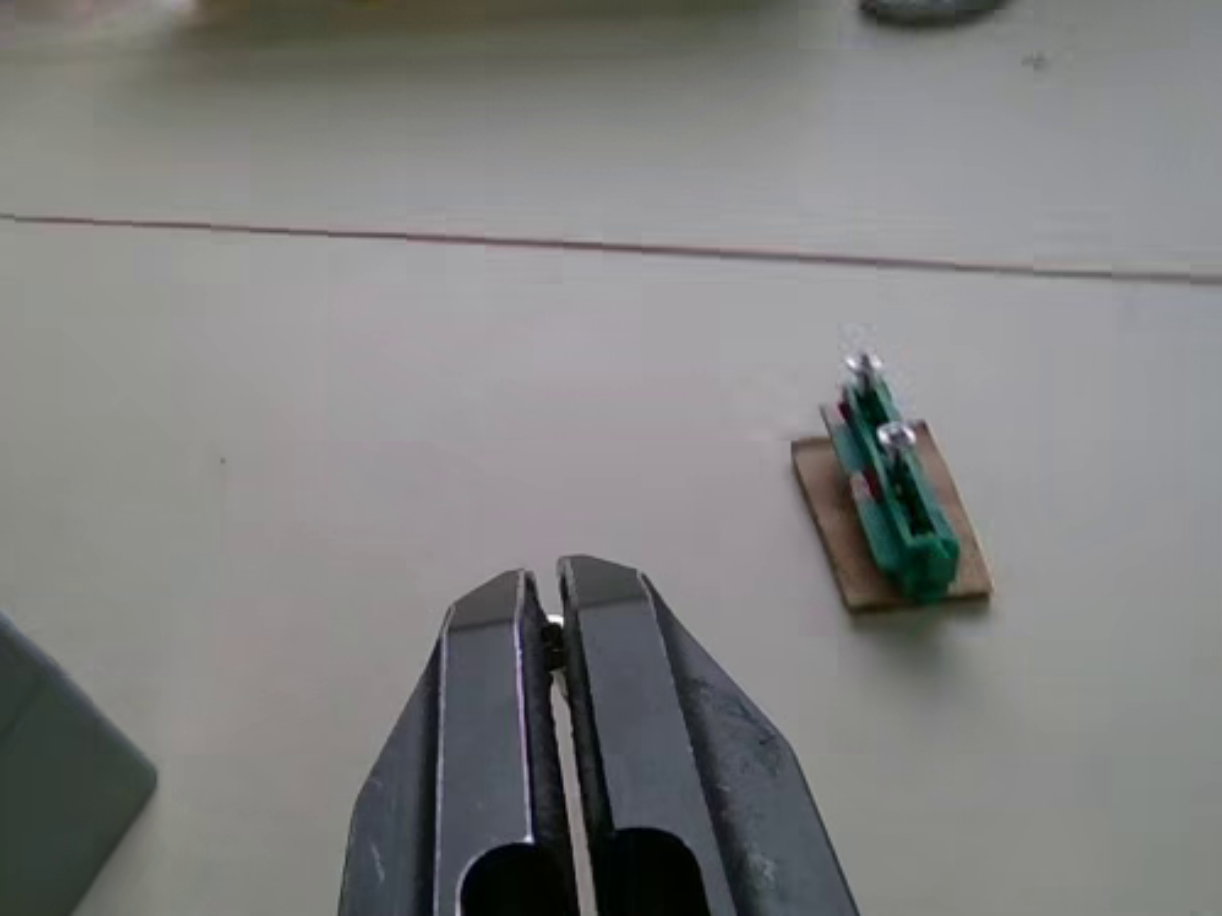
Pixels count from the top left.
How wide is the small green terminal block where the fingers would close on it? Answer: 1.3 centimetres
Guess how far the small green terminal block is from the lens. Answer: 15.9 centimetres
